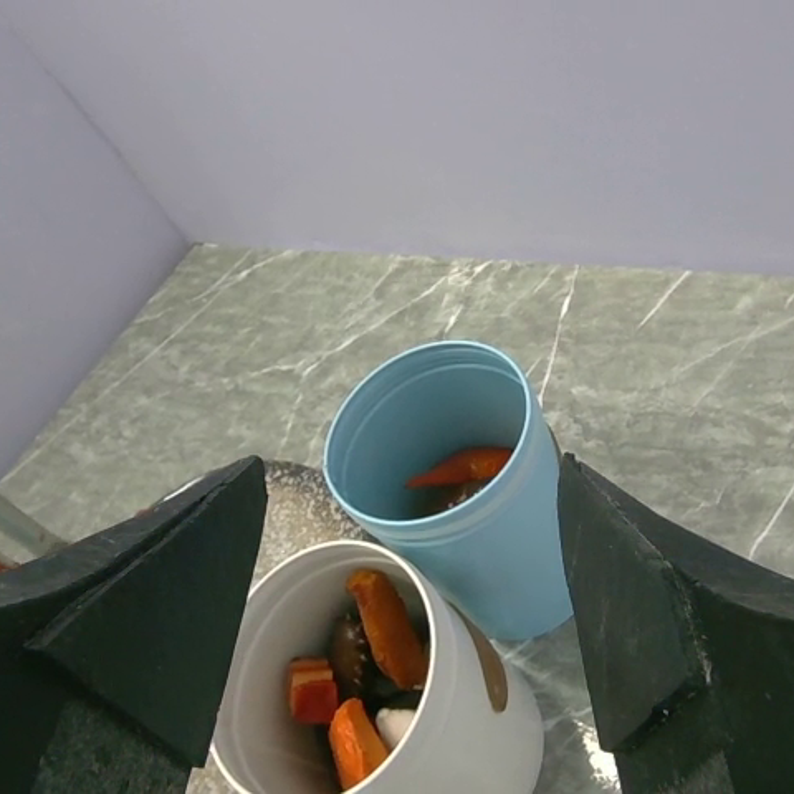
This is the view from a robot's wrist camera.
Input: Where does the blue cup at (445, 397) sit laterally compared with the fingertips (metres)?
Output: 0.013 metres right or so.
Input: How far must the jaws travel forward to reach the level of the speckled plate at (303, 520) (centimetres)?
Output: Roughly 16.0 centimetres.
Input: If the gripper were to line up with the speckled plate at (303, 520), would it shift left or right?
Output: Left.
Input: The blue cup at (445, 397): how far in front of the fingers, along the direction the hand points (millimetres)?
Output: Looks like 153 millimetres.
